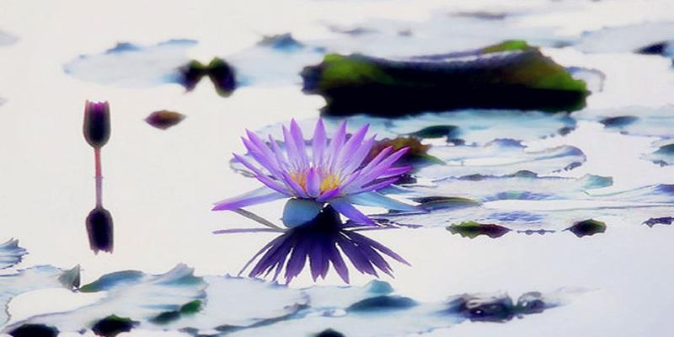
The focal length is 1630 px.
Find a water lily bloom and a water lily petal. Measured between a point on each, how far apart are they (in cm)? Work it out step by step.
Water lily bloom: at (319, 174), depth ≈ 103.8 cm
Water lily petal: at (248, 199), depth ≈ 105.7 cm
Offset in the image plane ≈ 4.9 cm
Depth offset = 105.7 − 103.8 = 1.9 cm
Total distance = √(offset in the image plane² + depth offset²) = √(4.9² + 1.9²) = 5.3 cm
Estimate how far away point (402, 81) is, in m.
1.339
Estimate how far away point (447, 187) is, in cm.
107.8
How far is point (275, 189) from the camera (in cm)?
103.9
